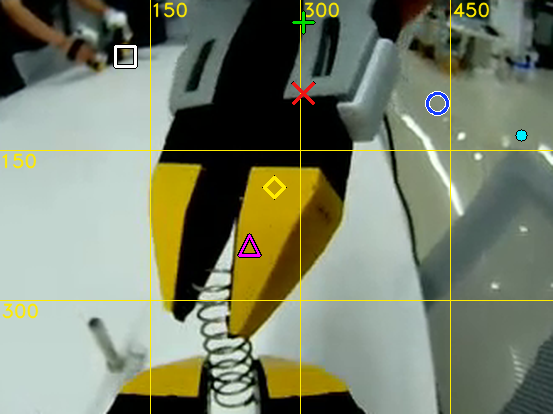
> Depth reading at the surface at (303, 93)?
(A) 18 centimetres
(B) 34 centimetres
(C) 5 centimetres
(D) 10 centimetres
(D)
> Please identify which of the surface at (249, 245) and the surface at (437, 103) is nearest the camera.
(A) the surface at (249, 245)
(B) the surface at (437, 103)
(A)
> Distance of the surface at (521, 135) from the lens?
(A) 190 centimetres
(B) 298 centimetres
(B)
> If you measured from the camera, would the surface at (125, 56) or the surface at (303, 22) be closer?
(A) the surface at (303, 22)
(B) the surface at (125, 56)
(A)
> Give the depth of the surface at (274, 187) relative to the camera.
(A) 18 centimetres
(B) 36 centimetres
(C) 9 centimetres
(C)
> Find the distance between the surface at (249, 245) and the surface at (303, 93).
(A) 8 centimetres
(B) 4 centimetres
(B)
